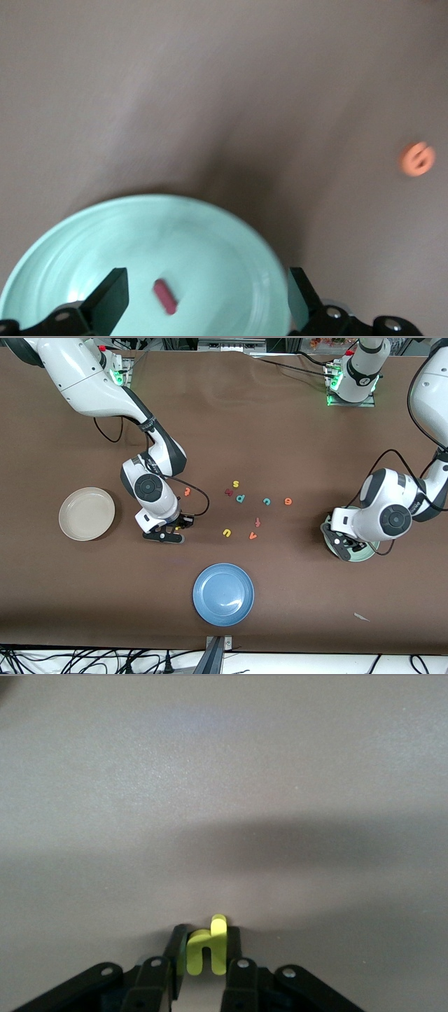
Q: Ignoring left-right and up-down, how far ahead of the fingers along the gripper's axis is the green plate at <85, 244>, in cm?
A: approximately 2.0 cm
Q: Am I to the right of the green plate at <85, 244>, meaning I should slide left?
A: yes
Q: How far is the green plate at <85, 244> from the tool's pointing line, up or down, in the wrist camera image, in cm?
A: 1.0 cm up
